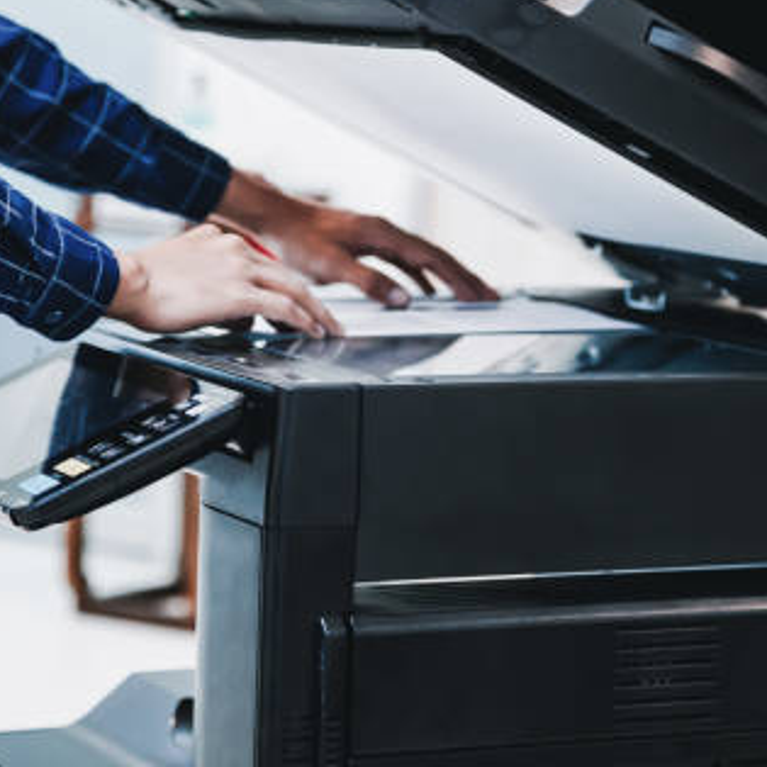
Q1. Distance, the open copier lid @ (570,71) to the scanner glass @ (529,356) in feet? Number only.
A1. 0.7

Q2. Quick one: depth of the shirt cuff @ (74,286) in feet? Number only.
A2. 4.8

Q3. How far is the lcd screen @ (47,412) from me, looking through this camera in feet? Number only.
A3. 4.9

